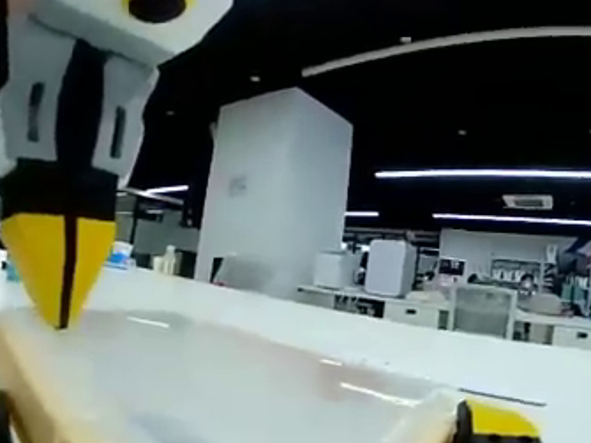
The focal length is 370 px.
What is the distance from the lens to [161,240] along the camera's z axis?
185.53 inches

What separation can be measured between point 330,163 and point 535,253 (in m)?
3.983

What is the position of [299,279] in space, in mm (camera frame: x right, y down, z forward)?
(36, 497, 3172)

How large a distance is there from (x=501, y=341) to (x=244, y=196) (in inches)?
109.19

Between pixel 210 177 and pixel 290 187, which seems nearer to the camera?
pixel 290 187

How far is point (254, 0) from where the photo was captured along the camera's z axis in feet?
7.895

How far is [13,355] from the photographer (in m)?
0.091

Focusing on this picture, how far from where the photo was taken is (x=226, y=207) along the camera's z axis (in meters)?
3.439

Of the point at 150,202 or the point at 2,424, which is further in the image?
the point at 150,202

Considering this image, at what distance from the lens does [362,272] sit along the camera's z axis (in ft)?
9.868

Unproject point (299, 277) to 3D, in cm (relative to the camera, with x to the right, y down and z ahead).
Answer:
(3.5, 48.3, 317.6)

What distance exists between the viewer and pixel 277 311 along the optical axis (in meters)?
0.962

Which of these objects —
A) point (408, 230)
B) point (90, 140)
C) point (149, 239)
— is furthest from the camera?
point (408, 230)

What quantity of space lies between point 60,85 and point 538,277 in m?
6.366

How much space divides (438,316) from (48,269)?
7.954 ft

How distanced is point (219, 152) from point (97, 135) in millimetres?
3642

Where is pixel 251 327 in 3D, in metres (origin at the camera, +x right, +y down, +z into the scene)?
(-0.079, 0.196, 0.667)

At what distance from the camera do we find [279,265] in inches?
118.87

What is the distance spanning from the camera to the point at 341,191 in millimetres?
3800

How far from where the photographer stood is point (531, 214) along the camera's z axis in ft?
16.848

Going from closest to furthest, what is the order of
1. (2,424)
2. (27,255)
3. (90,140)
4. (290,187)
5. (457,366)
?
1. (2,424)
2. (27,255)
3. (90,140)
4. (457,366)
5. (290,187)

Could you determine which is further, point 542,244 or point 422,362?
point 542,244

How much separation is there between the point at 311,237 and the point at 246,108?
56.81 inches
